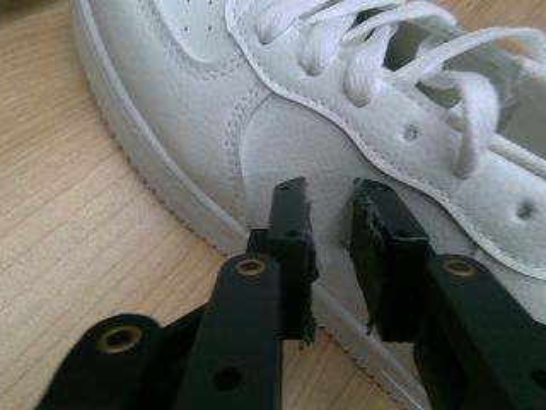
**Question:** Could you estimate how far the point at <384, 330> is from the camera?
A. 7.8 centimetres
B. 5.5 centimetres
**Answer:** A

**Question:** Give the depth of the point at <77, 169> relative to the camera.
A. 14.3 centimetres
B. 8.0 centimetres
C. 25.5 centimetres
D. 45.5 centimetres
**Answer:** A

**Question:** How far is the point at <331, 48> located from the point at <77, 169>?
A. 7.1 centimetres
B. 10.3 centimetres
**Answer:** B

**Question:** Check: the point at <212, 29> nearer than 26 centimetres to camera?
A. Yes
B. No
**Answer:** A

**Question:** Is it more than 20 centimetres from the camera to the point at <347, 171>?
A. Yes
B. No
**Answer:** B

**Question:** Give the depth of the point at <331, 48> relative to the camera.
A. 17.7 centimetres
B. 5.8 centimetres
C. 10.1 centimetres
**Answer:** C

